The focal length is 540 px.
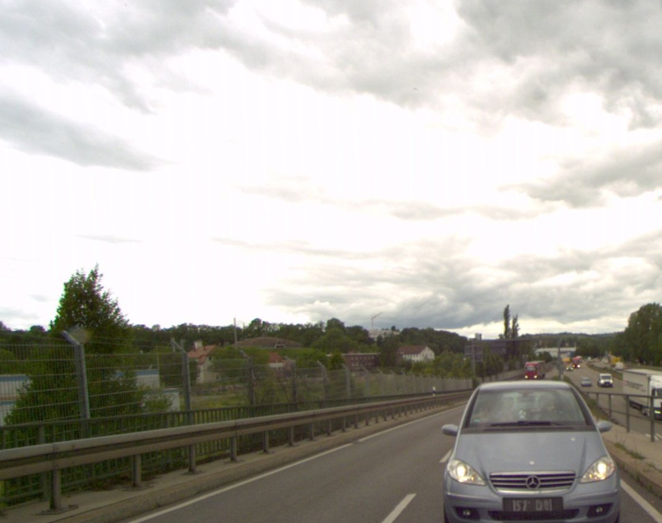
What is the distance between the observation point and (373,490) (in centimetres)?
822

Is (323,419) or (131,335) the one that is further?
(323,419)

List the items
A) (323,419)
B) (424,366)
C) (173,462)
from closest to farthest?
1. (173,462)
2. (323,419)
3. (424,366)

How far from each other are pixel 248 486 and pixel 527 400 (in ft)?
18.2

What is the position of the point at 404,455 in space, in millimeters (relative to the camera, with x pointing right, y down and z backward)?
(1615, 4419, -12082)

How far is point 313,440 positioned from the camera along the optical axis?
14.4m

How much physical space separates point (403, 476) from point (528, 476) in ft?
17.4

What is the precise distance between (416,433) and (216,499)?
10.0 m

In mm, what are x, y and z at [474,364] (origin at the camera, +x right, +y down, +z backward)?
(19124, 13426, -70957)

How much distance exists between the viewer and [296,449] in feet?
44.2

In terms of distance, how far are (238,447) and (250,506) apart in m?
4.44

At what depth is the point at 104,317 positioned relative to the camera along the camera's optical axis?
13103mm

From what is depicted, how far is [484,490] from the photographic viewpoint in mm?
4448

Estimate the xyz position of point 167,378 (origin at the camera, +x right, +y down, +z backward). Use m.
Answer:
(-2.82, 2.20, -10.96)

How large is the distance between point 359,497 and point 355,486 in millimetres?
898

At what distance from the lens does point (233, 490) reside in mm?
9173

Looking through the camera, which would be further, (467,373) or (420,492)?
(467,373)

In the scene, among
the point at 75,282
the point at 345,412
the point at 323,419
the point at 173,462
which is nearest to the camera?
the point at 173,462

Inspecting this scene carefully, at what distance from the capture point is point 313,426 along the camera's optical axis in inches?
554

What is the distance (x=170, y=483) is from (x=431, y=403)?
2711cm

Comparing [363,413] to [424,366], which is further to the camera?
[424,366]

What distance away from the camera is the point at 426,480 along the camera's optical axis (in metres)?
8.67

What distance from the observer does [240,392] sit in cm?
1316
